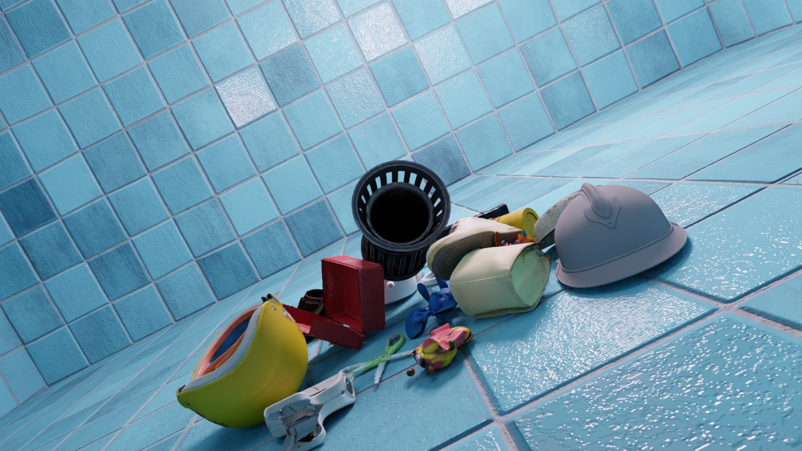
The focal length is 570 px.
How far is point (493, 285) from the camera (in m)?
0.80
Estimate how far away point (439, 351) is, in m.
0.74
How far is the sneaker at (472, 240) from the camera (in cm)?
97.3
